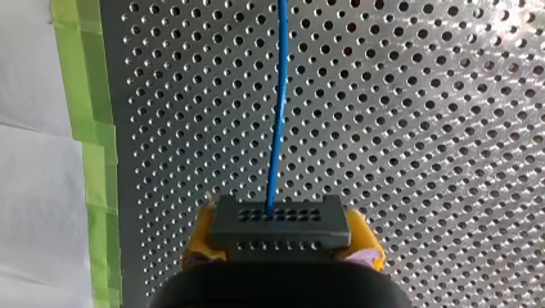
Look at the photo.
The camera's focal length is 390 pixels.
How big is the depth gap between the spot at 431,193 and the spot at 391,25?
About 2.3 in.
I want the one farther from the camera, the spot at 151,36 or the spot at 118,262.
The spot at 118,262.
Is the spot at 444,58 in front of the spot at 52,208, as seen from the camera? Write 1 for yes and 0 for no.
1
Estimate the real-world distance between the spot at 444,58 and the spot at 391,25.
About 2.2 in.
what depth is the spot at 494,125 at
About 13.9 in.
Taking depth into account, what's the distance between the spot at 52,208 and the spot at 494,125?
About 19.7 in.
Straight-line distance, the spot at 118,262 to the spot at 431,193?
About 15.1 in.
